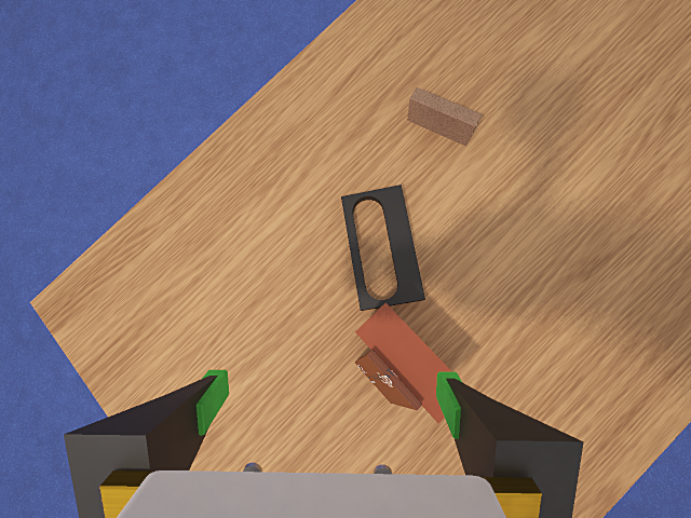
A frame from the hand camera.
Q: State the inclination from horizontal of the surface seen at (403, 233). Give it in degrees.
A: 0
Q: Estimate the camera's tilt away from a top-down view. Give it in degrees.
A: 13
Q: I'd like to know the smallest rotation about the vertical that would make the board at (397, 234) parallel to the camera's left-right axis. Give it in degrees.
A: 81
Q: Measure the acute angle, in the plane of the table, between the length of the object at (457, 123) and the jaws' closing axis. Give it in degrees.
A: 30
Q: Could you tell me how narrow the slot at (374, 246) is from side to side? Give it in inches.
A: 1.3
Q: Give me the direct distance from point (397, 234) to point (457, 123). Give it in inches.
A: 4.9
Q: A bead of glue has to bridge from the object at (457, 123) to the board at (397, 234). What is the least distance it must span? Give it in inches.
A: 2.9
